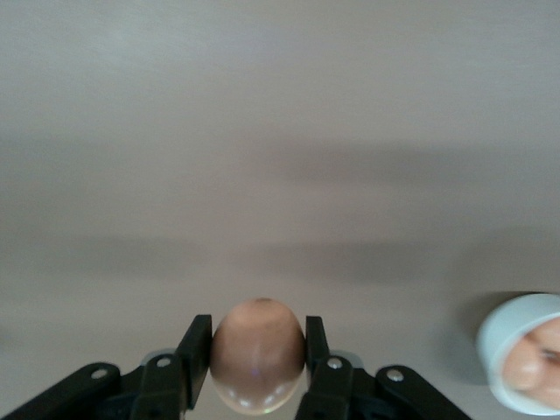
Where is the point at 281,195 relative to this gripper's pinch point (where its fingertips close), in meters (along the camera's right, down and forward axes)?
(0.010, -0.073, 0.124)

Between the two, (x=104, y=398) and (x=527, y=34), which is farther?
(x=527, y=34)

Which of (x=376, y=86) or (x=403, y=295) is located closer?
(x=376, y=86)

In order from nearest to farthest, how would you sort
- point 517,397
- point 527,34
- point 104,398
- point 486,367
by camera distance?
point 104,398, point 527,34, point 517,397, point 486,367

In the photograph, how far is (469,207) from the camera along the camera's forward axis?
0.29m

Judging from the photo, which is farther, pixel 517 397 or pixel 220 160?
pixel 517 397

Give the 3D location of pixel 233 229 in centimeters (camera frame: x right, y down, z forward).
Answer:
(-4.3, 1.6, 29.8)

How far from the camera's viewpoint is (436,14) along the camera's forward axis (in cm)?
24.4

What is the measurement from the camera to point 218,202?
0.29m

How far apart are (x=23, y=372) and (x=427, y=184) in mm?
440

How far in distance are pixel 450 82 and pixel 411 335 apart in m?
0.24

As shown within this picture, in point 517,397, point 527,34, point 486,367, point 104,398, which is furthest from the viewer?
point 486,367

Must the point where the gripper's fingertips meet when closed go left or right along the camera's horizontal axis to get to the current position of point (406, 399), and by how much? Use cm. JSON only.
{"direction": "right", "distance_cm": 4.6}

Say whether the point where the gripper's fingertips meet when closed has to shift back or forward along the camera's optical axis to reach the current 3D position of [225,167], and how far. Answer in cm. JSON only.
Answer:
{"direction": "forward", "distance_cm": 11.6}

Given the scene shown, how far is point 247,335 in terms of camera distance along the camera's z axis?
0.469 ft

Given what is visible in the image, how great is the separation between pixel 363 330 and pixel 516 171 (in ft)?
0.65

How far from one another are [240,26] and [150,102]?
0.09 meters

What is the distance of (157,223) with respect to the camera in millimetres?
296

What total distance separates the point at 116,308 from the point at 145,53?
0.23m

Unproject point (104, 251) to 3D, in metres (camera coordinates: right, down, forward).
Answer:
(-0.161, 0.036, 0.305)

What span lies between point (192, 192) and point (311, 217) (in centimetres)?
10.3

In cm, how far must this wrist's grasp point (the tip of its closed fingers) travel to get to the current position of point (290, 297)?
16.0

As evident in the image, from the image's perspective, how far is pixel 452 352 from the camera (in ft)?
1.13

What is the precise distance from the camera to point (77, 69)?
0.26 metres

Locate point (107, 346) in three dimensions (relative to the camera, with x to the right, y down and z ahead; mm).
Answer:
(-177, 137, 339)

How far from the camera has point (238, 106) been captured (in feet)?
0.87

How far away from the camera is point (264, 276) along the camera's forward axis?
31.4 centimetres
